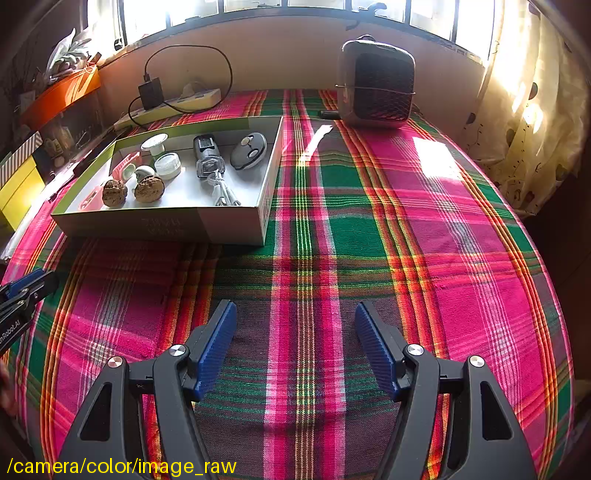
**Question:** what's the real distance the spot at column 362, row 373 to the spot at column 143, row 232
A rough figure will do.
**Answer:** 17 cm

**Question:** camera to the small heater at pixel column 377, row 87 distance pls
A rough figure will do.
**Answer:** 23 cm

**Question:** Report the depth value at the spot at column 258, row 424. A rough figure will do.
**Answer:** 9 cm

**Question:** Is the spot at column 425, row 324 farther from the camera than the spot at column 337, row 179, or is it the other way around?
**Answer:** the spot at column 337, row 179

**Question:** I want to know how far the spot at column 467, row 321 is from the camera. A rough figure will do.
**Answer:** 11 cm

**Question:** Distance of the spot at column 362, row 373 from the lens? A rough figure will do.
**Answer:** 10 cm

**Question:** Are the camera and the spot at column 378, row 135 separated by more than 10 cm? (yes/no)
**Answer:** yes

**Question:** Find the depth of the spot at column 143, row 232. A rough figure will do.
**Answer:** 14 cm

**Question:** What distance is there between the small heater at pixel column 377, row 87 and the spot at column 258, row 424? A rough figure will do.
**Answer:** 35 cm

